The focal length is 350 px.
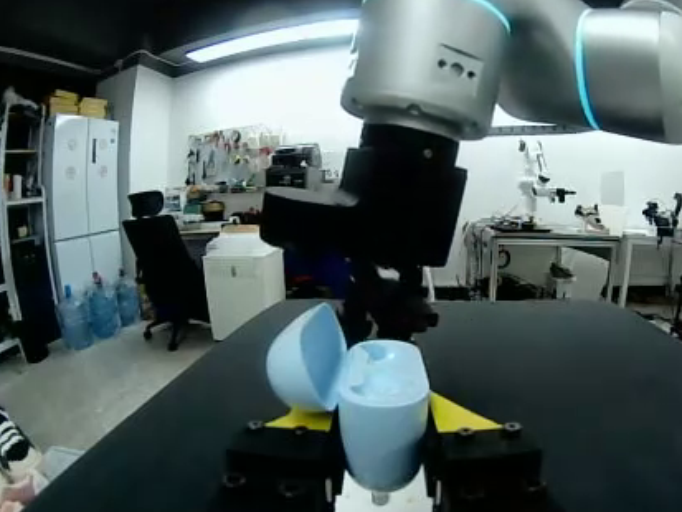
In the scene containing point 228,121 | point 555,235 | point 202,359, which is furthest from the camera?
point 228,121

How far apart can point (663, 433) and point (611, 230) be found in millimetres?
2442

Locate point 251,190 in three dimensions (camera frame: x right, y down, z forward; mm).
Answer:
(-872, -626, 3265)

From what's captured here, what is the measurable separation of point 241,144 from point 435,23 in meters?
3.411

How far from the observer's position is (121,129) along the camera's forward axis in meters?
2.918

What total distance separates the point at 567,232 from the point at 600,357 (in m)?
1.997

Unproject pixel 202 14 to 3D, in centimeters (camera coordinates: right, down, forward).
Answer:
(-140.7, -227.1, 253.5)

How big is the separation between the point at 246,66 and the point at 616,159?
3.778m

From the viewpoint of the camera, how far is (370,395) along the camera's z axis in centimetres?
8.7

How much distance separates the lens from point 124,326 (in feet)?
8.491

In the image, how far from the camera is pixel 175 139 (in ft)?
11.403

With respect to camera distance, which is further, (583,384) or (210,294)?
(210,294)

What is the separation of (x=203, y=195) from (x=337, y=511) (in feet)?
11.883

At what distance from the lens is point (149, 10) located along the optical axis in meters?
2.311

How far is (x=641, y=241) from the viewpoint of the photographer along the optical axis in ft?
6.278

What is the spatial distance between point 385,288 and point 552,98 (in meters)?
0.163

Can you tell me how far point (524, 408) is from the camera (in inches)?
10.73

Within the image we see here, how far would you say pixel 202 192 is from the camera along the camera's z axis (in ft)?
11.158

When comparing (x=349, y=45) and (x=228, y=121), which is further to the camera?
(x=228, y=121)

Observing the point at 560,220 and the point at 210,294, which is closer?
the point at 210,294

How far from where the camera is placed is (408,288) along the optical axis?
194 mm

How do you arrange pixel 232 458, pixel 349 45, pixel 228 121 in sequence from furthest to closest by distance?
pixel 228 121 → pixel 349 45 → pixel 232 458

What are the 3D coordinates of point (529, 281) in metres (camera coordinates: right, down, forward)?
(1.641, 0.222, 2.733)
